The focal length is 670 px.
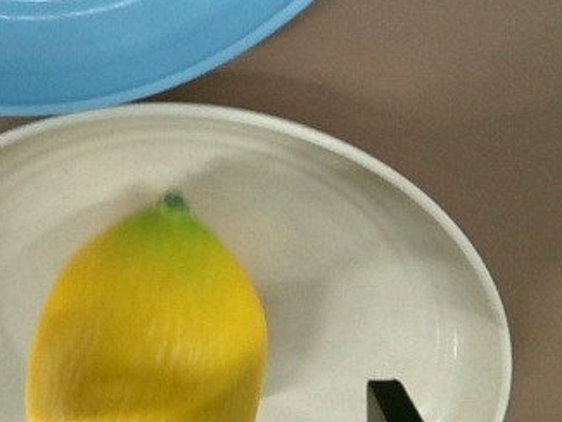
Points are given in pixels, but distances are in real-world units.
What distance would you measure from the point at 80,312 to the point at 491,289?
0.11 meters

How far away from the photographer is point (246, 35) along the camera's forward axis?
14.5 centimetres

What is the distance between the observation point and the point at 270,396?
228 mm

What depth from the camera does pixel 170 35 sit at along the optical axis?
15.1 centimetres

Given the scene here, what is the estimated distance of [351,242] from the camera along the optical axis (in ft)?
0.64

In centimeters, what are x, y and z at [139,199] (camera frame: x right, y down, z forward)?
(-4.0, -0.3, 18.6)

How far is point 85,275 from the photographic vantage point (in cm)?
17.3

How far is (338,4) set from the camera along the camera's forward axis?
0.17 metres

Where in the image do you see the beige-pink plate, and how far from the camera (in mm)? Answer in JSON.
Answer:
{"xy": [403, 268], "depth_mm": 196}

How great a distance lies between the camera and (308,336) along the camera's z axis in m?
0.21

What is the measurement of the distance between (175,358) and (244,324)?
2.2 cm

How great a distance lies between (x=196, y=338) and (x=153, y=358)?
0.46 inches

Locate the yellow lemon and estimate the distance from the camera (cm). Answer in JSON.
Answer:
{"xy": [147, 372], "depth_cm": 16.4}

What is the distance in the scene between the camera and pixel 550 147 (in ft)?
0.64

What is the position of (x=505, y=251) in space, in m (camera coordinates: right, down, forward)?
(0.067, 0.012, 0.211)

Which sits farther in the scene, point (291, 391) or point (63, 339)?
point (291, 391)

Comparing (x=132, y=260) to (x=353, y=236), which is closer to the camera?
(x=132, y=260)

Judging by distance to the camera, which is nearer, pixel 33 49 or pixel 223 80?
pixel 33 49
